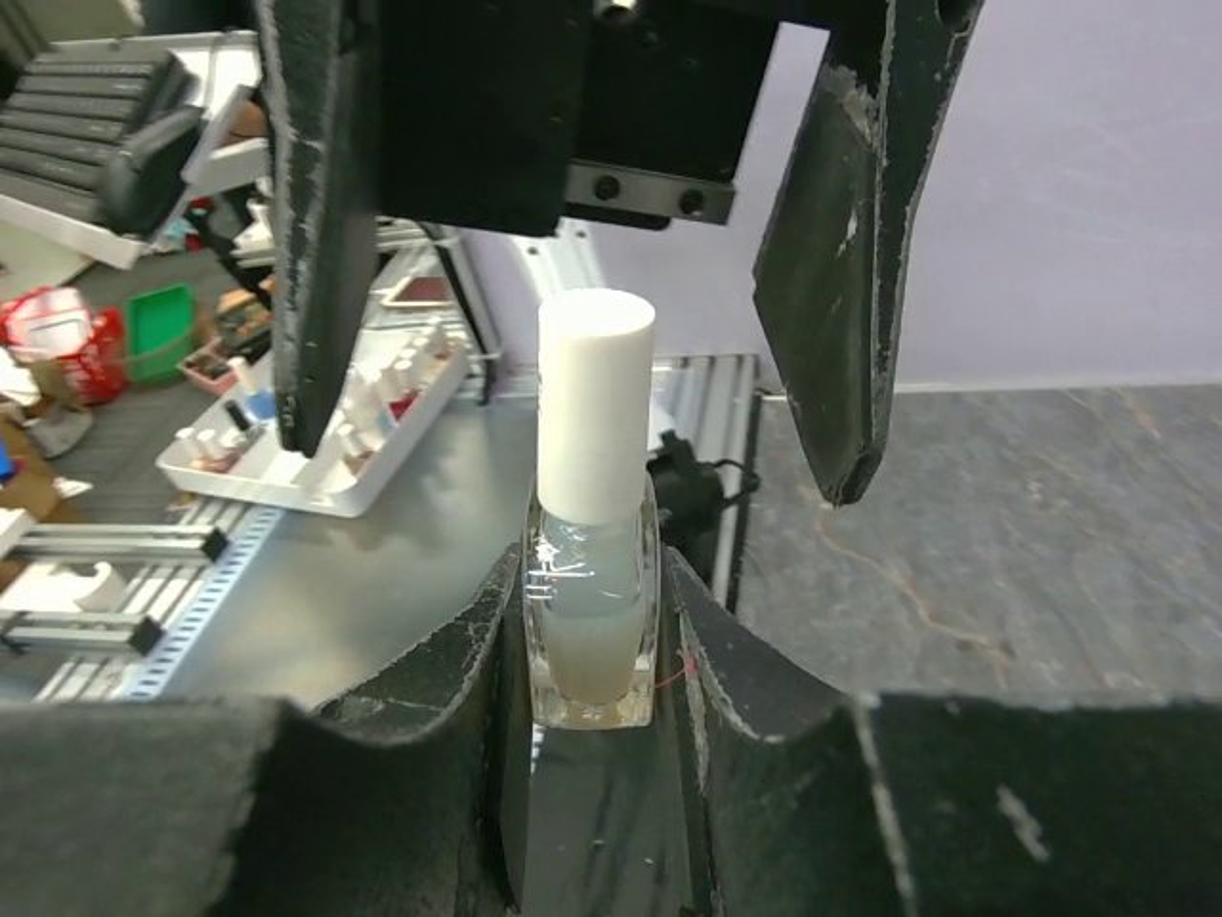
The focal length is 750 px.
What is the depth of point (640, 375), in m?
0.097
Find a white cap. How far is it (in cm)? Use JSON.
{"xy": [596, 333], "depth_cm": 9.3}
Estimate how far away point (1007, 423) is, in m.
0.654
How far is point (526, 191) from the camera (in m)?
0.159
